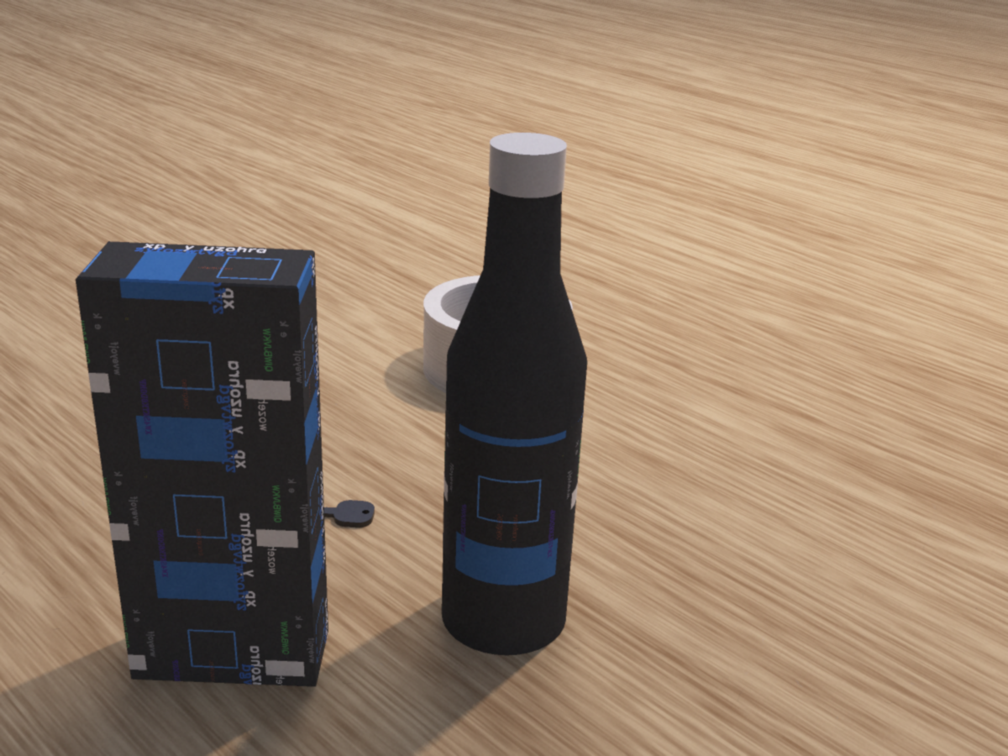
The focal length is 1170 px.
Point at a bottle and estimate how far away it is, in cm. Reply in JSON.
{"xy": [514, 417], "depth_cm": 47.6}
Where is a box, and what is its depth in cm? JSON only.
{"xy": [211, 457], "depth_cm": 45.6}
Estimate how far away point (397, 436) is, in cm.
70.4
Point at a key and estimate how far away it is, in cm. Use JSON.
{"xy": [351, 513], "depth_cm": 62.3}
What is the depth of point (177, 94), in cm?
138.7
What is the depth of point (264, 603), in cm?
48.9
